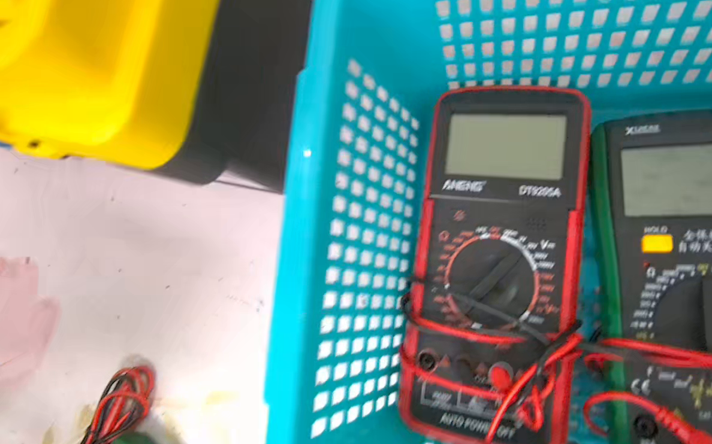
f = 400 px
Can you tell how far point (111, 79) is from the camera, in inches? 6.1 inches.
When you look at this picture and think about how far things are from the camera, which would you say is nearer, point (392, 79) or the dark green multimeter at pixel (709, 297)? The dark green multimeter at pixel (709, 297).
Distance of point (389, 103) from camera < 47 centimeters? Yes.
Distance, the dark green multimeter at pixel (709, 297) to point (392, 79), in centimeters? 18.6 centimeters.
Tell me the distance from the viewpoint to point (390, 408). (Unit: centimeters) 22.8 centimeters.
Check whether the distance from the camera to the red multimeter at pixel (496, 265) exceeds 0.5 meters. No.
